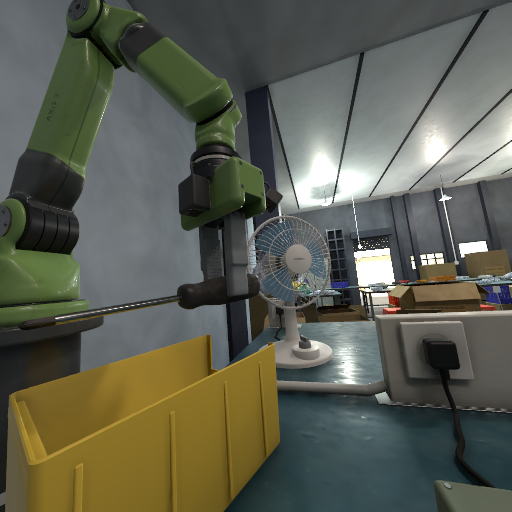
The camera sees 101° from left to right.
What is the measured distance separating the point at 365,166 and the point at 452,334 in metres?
4.91

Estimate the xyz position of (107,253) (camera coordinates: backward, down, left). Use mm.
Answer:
(-1228, -15, 868)

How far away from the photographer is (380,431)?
0.28 meters

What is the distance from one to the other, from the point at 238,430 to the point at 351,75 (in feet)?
10.70

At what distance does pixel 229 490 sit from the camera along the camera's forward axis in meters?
0.20

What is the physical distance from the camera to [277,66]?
86.51 inches

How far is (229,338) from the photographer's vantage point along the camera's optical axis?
8.589ft

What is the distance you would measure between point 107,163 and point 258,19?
5.898ft

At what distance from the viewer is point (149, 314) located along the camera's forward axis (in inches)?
58.06

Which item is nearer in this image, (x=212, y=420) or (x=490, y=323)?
(x=212, y=420)

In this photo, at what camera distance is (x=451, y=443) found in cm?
25.3

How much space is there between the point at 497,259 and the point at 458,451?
286.14 inches

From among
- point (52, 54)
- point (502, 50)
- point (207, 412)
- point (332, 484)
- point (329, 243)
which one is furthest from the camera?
point (329, 243)

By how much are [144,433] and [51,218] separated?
13.02 inches

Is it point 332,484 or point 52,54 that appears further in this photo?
point 52,54

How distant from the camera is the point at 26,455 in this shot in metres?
0.12

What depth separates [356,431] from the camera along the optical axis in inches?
11.21

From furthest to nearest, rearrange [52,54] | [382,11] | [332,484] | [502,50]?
[502,50], [382,11], [52,54], [332,484]

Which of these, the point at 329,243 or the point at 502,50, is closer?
the point at 502,50

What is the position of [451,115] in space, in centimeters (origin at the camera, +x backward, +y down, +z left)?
(-309.9, -207.4, -288.6)

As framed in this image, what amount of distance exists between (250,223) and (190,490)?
4.11 meters

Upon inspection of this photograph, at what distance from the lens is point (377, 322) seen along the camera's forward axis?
36.7 cm

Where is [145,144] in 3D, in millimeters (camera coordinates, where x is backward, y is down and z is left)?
(-1628, -865, 857)
